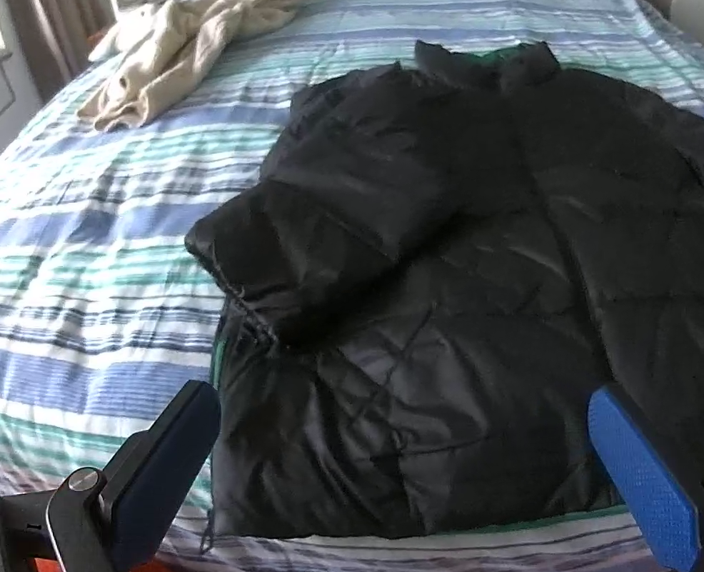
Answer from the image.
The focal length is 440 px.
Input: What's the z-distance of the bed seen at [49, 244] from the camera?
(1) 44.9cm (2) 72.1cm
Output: 1
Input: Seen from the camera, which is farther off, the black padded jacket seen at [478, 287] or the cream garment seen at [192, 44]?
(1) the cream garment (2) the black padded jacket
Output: 1
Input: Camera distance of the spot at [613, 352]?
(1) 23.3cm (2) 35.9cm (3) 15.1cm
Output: 1
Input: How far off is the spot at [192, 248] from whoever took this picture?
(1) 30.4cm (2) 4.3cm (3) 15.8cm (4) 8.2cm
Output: 1
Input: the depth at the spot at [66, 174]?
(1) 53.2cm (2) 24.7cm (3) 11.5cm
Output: 1
